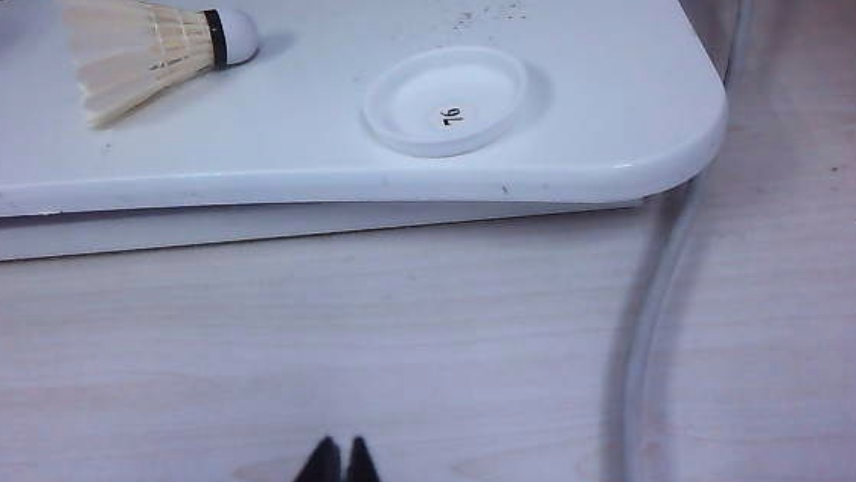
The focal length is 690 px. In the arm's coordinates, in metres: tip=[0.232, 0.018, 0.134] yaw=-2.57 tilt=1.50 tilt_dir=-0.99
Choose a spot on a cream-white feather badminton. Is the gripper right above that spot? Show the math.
Cream-white feather badminton: pixel (146, 46)
Where the gripper would land: below the image
Gap right in the image ≈ -0.125 m
Gap up in the image ≈ 0.238 m
Image right, in the arm's axes = (cos(yaw), sin(yaw)) = (cos(-2.57), sin(-2.57)) = (-0.841, -0.541)
Image up, in the arm's axes = (-sin(yaw), cos(yaw)) = (0.541, -0.841)
Move = gap right · image right + gap up · image up = -0.125 · (-0.841, -0.541) + 0.238 · (0.541, -0.841) = (0.234, -0.133) m
New position = tip + move = (0.232, 0.018) + (0.234, -0.133) = (0.466, -0.115) m
Length of the move = √(0.234² + (-0.133)²) = 0.269 m
Lined up (within 0.02 m)? 0.269 ≥ 0.02, so no
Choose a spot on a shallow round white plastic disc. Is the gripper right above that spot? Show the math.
Shallow round white plastic disc: pixel (448, 98)
Where the gripper would land: below the image
Gap right in the image ≈ 0.010 m
Gap up in the image ≈ 0.203 m
Image right, in the arm's axes = (cos(yaw), sin(yaw)) = (cos(-2.57), sin(-2.57)) = (-0.841, -0.541)
Image up, in the arm's axes = (-sin(yaw), cos(yaw)) = (0.541, -0.841)
Move = gap right · image right + gap up · image up = 0.010 · (-0.841, -0.541) + 0.203 · (0.541, -0.841) = (0.101, -0.176) m
New position = tip + move = (0.232, 0.018) + (0.101, -0.176) = (0.333, -0.158) m
Length of the move = √(0.101² + (-0.176)²) = 0.203 m
Lined up (within 0.02 m)? 0.203 ≥ 0.02, so no
